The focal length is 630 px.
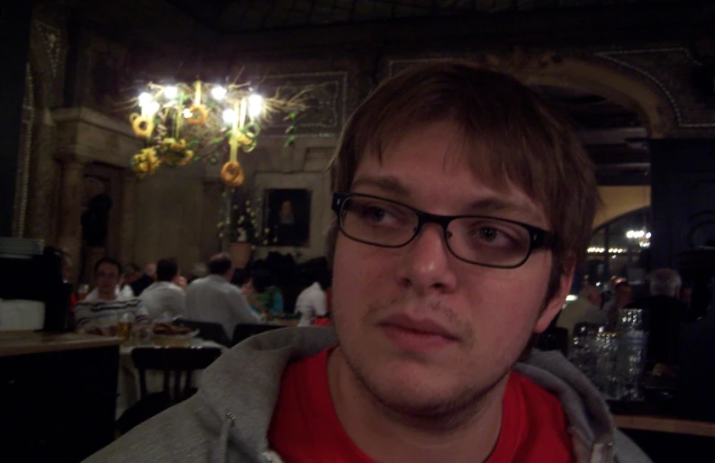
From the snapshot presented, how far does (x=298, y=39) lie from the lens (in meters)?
7.84

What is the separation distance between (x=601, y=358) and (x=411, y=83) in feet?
5.08

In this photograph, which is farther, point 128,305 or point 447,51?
point 447,51

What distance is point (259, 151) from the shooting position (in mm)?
9312

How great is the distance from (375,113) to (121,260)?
866 centimetres

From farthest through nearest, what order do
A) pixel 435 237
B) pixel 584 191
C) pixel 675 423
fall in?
pixel 675 423, pixel 584 191, pixel 435 237

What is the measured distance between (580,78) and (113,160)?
244 inches

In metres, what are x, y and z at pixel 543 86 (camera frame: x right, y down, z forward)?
(2.44, -1.90, 8.26)

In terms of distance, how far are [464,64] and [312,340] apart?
2.03 feet

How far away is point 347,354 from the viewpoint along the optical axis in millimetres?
988

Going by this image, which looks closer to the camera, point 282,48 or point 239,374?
point 239,374

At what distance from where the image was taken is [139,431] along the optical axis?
0.98 meters

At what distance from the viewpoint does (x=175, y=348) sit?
3.49 metres

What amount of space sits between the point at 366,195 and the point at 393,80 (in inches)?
9.5

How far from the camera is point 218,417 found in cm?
99

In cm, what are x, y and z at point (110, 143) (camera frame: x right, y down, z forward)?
(-341, -121, 868)

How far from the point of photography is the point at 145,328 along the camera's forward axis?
171 inches

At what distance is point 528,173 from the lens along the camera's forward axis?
1045 millimetres

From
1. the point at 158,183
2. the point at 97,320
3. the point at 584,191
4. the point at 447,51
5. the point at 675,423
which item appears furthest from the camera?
the point at 158,183

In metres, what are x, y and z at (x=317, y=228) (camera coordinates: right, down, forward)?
(-0.56, -0.04, 8.82)

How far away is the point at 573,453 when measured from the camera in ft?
3.93

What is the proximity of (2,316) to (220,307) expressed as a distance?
7.75 ft
